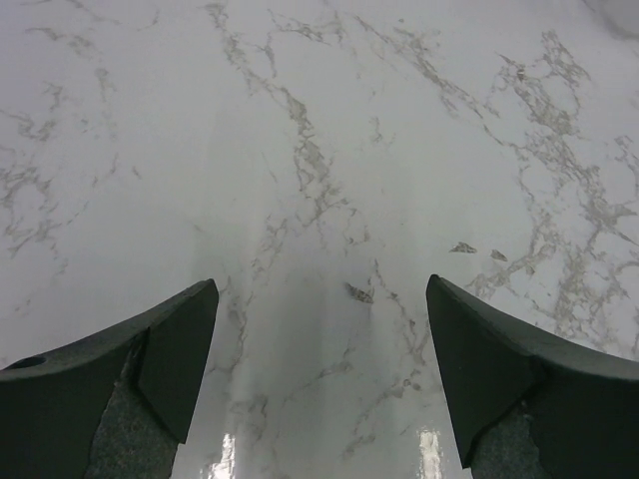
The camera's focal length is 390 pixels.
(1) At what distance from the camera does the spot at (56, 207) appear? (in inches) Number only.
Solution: 7.8
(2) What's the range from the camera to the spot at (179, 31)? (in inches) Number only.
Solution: 9.8
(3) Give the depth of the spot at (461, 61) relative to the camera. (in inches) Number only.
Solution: 10.3
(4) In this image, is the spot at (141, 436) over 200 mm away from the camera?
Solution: no
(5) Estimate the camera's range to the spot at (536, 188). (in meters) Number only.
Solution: 0.231
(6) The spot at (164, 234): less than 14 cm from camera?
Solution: no
